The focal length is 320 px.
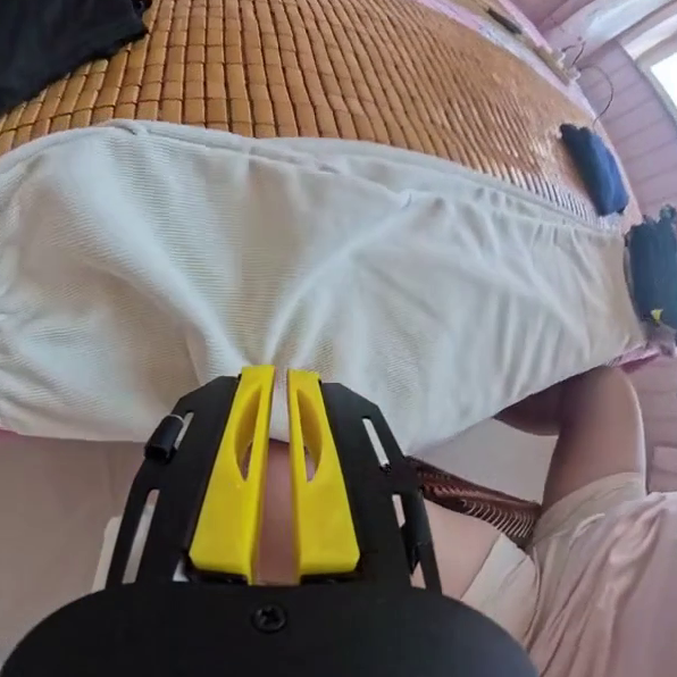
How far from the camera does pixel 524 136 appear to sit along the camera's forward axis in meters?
0.609

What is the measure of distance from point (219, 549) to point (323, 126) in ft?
1.452

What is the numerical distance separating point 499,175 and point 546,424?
1.891 ft

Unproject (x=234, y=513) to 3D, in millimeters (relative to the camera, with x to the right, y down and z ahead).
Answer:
(-23, 40, 63)

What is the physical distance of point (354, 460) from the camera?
8.2cm

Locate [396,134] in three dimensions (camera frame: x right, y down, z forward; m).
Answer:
(0.095, -0.295, 0.418)

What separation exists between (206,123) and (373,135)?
22.0cm

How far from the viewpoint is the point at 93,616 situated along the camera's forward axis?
3.1 centimetres

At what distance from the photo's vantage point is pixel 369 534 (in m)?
0.064

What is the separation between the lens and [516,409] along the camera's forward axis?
2.557 feet

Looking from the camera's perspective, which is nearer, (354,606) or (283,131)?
(354,606)

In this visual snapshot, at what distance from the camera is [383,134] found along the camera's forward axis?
15.95 inches

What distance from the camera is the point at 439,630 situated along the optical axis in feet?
0.138

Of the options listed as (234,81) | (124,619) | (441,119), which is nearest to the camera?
(124,619)

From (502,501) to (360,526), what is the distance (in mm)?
546

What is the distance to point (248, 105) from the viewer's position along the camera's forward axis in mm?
328

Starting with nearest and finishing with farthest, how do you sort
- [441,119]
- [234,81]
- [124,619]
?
[124,619] < [234,81] < [441,119]

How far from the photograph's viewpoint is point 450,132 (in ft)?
1.595

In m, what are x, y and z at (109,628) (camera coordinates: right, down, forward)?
(-0.037, 0.050, 0.031)

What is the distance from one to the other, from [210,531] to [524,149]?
838mm

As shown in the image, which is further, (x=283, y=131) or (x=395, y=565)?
(x=283, y=131)
